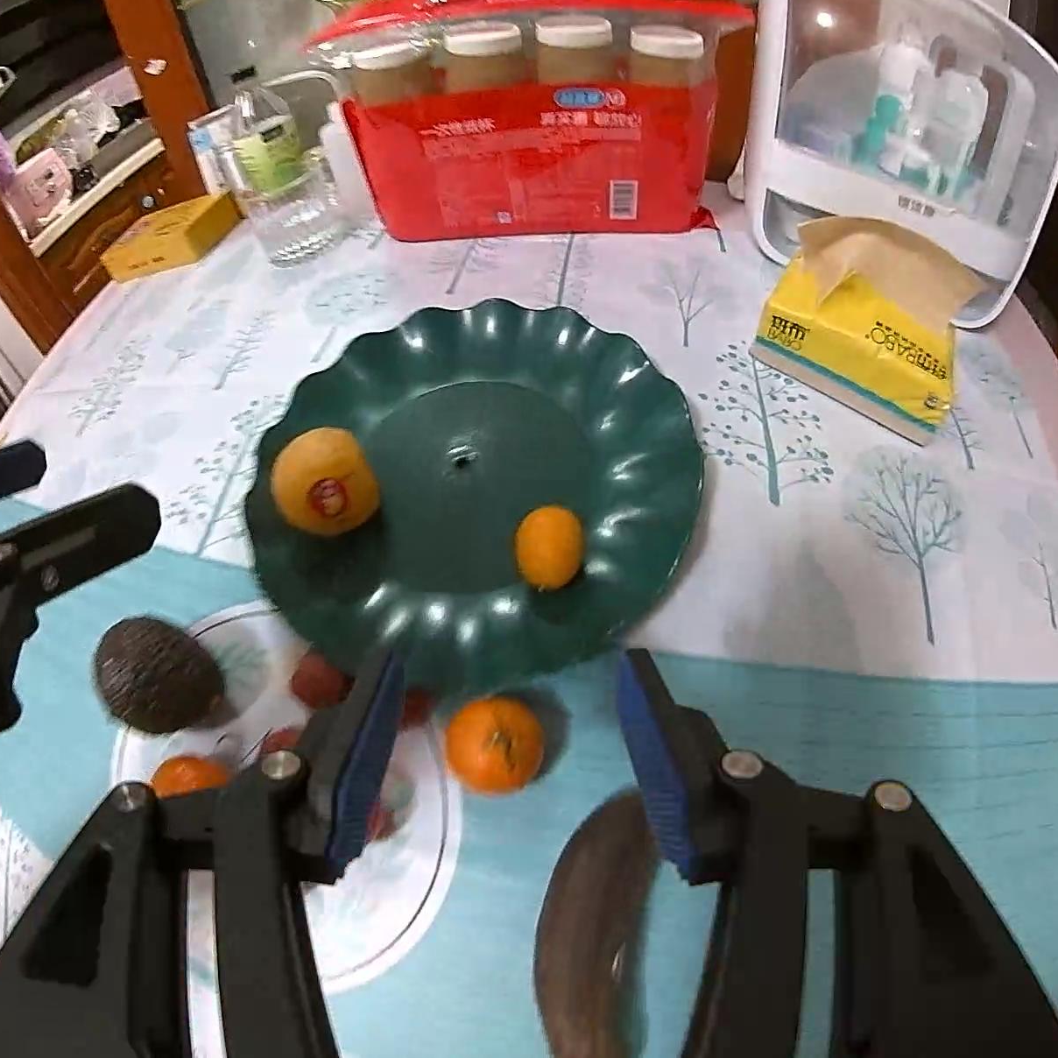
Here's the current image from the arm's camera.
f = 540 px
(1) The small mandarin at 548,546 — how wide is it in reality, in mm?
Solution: 31 millimeters
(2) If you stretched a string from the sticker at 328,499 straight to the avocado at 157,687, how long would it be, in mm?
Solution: 123 millimeters
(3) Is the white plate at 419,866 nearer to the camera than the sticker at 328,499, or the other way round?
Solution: the white plate
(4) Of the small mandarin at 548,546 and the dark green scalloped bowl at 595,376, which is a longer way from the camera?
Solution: the dark green scalloped bowl
